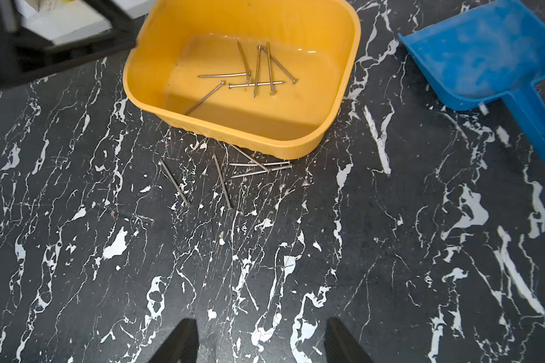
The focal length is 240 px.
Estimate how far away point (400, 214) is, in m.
0.25
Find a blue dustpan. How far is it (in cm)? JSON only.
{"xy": [483, 56], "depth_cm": 26.2}
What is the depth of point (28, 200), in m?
0.35
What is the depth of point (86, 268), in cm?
30.4
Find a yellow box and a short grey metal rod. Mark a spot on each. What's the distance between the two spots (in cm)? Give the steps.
Yellow box: at (207, 14), depth: about 31.9 cm
Short grey metal rod: at (167, 171), depth: about 31.1 cm
Gap in the image plane: about 20.2 cm
Depth gap = 31.9 - 31.1 = 0.8 cm
Total distance = sqrt(gap in the image plane^2 + depth gap^2) = sqrt(20.2^2 + 0.8^2) = 20.2 cm
